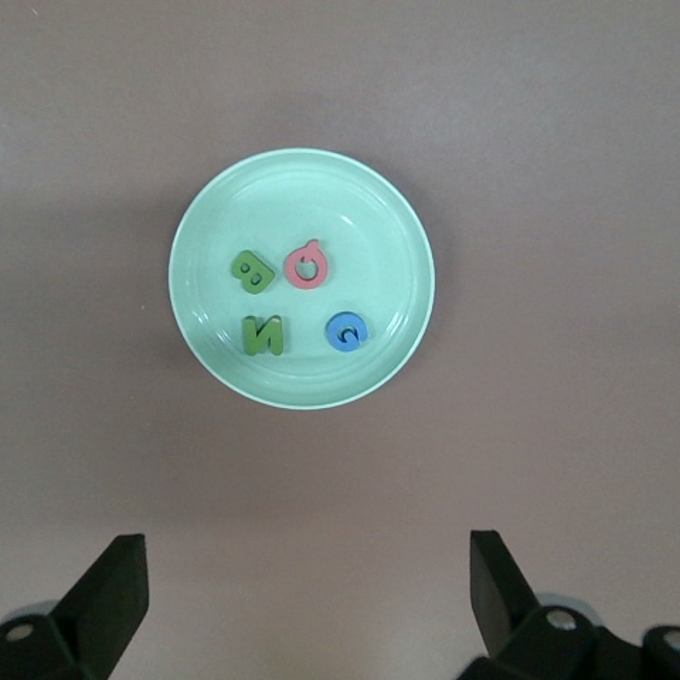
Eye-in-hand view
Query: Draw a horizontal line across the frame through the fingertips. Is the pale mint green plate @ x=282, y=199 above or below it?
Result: above
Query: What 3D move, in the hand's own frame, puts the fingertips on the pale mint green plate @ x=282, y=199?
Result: 3.3 centimeters left, 13.7 centimeters up and 26.4 centimeters forward
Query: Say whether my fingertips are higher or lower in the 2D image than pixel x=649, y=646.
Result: higher
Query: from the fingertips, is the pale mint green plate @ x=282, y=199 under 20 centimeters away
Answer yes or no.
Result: no
